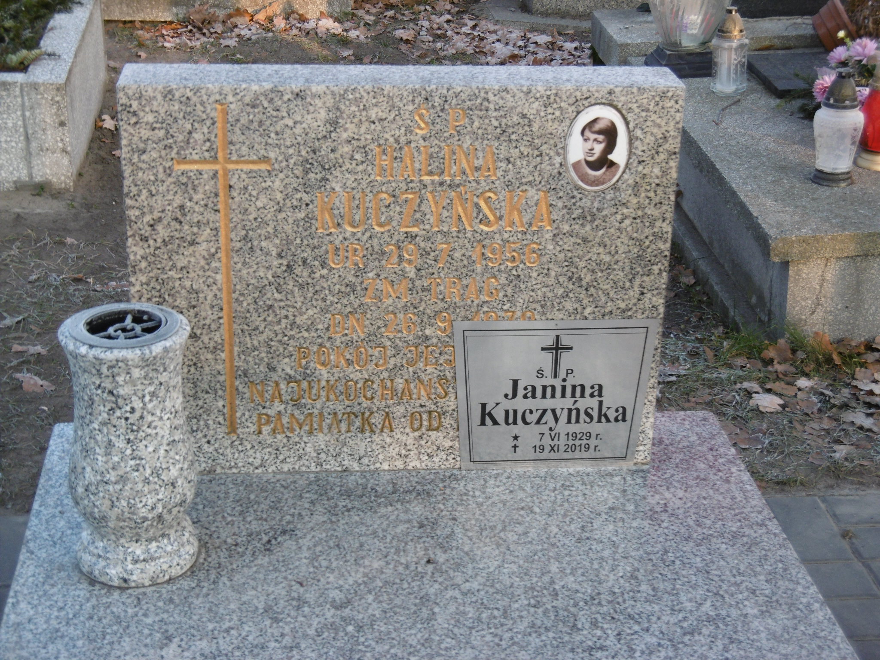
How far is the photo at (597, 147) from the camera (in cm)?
233.7
